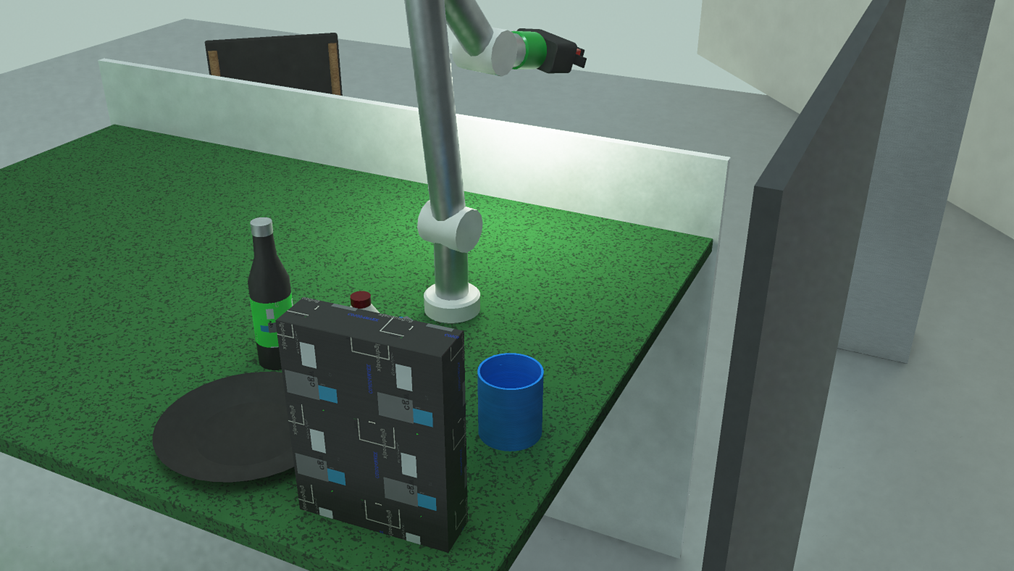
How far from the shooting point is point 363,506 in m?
1.12

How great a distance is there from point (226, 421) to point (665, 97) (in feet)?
14.44

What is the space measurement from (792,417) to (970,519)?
1484 millimetres

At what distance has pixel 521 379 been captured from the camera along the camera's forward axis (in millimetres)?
1310

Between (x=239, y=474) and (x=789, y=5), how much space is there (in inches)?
181.44

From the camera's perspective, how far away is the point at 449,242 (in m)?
1.49

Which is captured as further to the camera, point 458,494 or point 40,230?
point 40,230

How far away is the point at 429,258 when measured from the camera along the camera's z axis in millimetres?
1763

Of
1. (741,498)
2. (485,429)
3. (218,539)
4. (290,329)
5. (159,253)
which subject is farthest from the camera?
(218,539)

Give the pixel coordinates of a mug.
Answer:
(510, 407)

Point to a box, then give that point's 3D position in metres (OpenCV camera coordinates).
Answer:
[376,419], at (-0.143, 0.147, 1.049)

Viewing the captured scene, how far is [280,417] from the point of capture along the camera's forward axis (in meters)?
1.32

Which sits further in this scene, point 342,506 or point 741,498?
point 342,506

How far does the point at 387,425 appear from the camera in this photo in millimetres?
1047

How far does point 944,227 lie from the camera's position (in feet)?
12.62

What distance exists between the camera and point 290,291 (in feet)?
4.60

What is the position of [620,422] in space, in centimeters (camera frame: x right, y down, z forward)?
(25.3, 30.4, 213.1)

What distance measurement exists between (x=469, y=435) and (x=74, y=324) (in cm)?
71.2

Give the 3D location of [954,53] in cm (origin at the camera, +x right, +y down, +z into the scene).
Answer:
(118.2, -61.2, 252.7)
